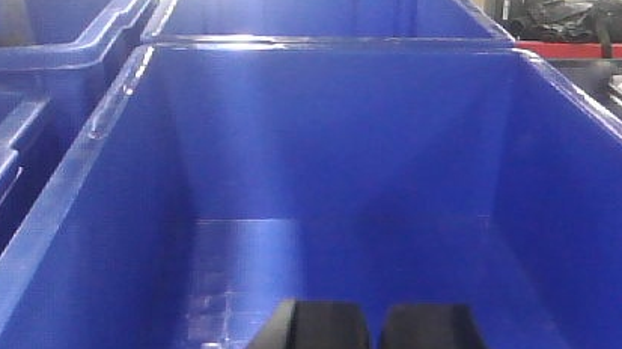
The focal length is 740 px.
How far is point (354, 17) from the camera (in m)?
1.116
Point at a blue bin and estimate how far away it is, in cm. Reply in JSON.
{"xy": [280, 0], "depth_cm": 109.1}
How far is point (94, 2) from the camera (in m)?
0.865
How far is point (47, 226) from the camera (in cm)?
35.6
